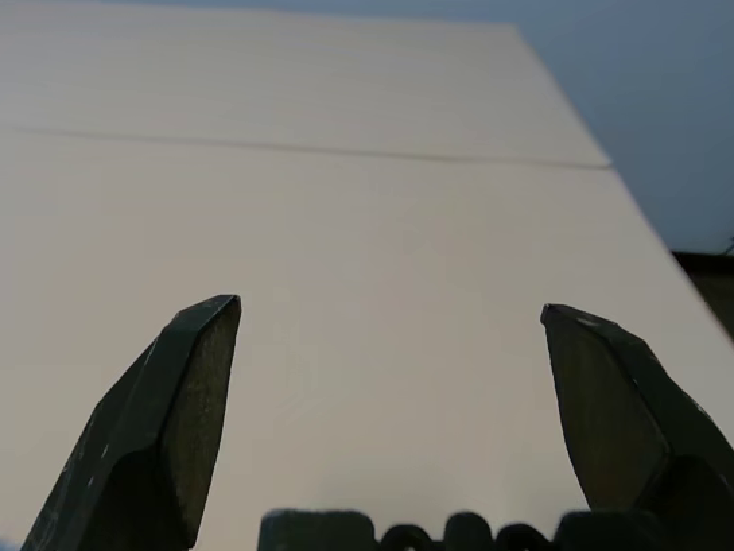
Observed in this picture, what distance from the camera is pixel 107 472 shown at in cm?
6.8

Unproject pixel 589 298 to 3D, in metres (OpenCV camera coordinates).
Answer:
(0.137, 0.014, 0.329)

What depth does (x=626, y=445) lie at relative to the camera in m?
0.087

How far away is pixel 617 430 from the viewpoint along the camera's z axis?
0.295 feet

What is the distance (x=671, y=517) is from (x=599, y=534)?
0.027 m

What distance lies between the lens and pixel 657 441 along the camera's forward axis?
7.8cm

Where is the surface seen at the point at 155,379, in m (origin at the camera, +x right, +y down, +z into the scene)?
(-0.034, 0.017, 0.083)

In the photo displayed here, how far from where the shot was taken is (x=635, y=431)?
0.085 meters

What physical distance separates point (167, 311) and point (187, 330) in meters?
0.221

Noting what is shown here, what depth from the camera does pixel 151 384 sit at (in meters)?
0.082

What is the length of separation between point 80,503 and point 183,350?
0.030 metres

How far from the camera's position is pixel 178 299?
0.308 m

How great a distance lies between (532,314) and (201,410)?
255 millimetres

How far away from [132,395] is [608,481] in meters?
0.080

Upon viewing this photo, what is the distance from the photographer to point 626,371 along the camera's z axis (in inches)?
3.57

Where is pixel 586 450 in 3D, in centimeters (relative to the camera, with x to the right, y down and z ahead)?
(4.1, 3.3, 10.0)

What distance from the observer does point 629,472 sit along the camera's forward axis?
0.279 feet

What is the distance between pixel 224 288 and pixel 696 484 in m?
0.279
